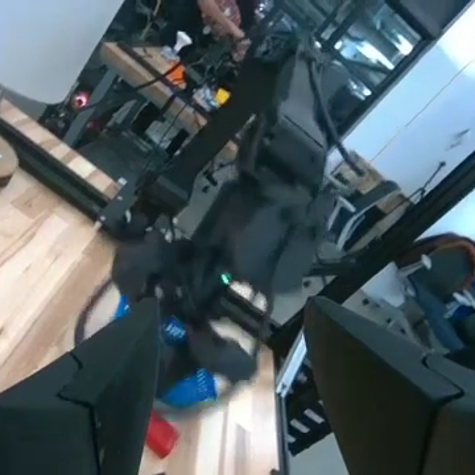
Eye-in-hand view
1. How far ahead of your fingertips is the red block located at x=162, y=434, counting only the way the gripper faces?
The fingertips would draw level with the red block located at x=162, y=434 after a forward move of 29.9 centimetres.
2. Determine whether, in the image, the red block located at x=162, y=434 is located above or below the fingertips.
In the image, the red block located at x=162, y=434 is below the fingertips.
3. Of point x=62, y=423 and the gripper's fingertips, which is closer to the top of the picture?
The gripper's fingertips are closer to the top edge than point x=62, y=423.
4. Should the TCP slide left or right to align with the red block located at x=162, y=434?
Measured against the claw, the red block located at x=162, y=434 lies left.
